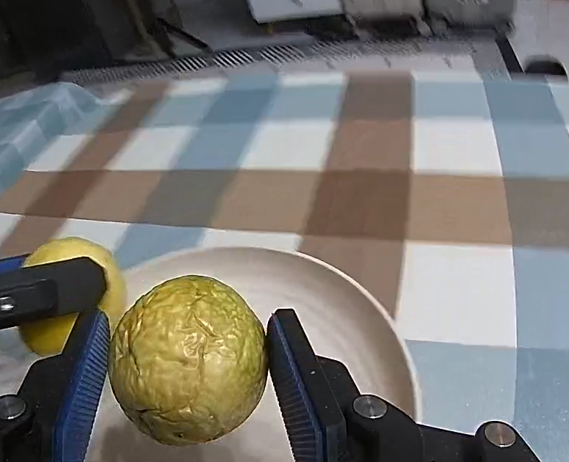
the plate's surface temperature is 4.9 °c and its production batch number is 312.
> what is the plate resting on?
the plate is on a checkered tablecloth.
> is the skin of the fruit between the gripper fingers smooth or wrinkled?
it's wrinkled.
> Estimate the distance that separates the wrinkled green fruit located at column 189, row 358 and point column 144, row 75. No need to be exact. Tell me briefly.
My estimate is 1833 millimeters.
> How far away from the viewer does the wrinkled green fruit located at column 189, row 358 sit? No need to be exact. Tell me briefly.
Around 100 millimeters.
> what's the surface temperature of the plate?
4.9 °c
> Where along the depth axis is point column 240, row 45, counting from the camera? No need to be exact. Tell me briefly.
I'd estimate 1697 millimeters.
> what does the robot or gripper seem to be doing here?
it seems to be picking up or putting down a round fruit at a plate.
